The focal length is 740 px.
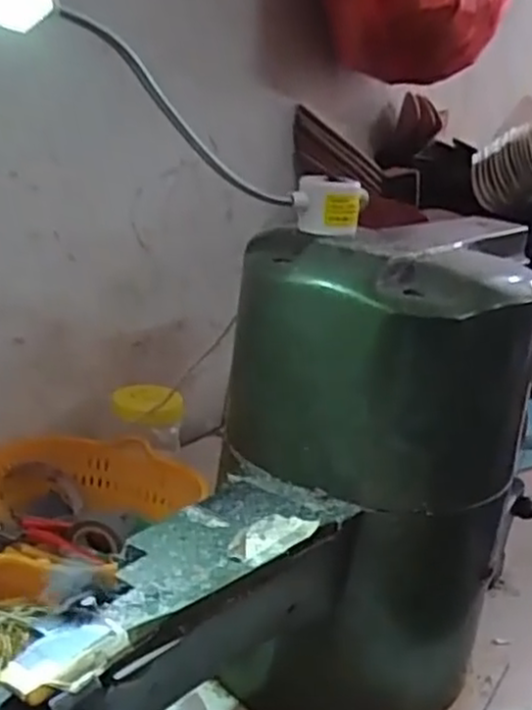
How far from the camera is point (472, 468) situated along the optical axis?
1.456ft

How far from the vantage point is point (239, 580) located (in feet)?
1.20

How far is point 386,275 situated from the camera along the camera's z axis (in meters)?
0.43

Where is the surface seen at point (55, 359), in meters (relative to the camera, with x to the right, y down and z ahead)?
(-0.200, 0.009, 0.731)

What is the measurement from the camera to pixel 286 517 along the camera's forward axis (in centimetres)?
42.2

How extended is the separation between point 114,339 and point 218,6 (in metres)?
0.44

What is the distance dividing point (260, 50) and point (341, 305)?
0.70 meters

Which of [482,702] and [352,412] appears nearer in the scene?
[352,412]

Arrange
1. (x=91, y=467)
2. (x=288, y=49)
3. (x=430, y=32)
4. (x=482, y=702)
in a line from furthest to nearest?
(x=288, y=49)
(x=430, y=32)
(x=91, y=467)
(x=482, y=702)

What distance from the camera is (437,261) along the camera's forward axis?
0.45 meters

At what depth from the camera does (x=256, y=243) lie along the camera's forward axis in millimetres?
498

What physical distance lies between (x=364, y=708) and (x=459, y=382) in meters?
0.27

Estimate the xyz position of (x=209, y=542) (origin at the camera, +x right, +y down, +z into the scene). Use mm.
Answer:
(-30, 103, 391)

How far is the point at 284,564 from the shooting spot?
39.1 cm

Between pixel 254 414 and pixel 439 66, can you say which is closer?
pixel 254 414

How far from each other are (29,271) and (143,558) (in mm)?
400

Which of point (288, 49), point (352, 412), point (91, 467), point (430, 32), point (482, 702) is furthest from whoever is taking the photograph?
point (288, 49)

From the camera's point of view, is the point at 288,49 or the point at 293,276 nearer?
the point at 293,276

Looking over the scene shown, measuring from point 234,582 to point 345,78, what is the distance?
915 millimetres

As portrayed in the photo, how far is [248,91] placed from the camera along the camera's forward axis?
3.008 feet

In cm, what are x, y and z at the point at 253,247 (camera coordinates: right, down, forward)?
(-0.7, -6.7, 49.9)

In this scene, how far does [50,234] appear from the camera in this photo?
0.70 meters

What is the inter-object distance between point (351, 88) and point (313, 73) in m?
0.10
